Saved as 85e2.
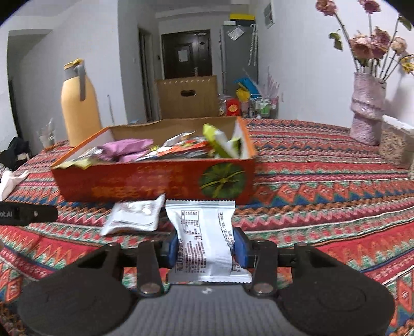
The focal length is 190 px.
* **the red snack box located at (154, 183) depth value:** 246 mm
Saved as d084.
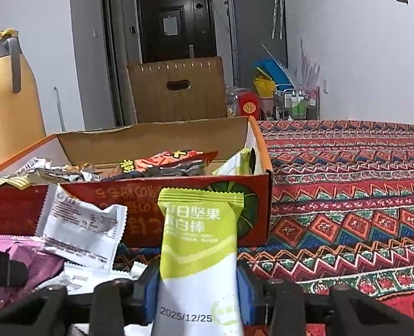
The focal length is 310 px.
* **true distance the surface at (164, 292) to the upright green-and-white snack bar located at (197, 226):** 46 mm
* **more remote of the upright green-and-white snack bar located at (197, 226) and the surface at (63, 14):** The surface at (63, 14)
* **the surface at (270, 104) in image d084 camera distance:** 2160 mm
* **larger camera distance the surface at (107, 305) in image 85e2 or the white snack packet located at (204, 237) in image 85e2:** The white snack packet located at (204, 237) in image 85e2
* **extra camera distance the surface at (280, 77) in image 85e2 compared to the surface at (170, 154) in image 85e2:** 1424 mm
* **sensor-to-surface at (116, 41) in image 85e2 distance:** 1929 mm
